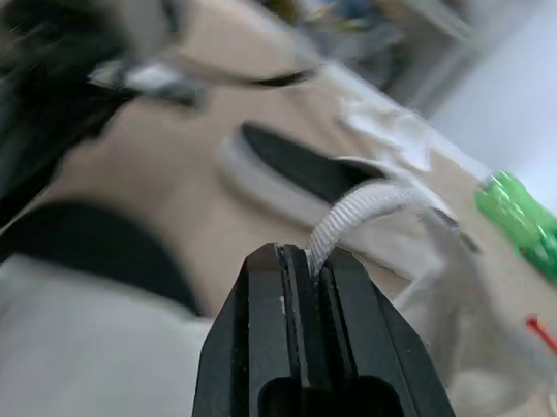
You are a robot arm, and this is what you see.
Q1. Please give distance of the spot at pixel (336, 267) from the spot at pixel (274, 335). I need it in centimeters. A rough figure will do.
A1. About 2 cm, straight-line.

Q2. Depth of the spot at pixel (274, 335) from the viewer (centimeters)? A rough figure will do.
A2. It's roughly 6 cm from the lens.

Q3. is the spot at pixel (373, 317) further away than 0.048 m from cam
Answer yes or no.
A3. Yes.

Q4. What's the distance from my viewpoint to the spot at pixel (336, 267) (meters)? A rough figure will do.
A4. The depth is 0.08 m.

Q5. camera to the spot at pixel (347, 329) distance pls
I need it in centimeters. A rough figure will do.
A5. The camera is 6 cm from the spot at pixel (347, 329).

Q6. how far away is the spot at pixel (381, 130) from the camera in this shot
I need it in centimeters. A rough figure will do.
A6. It's 52 cm away.

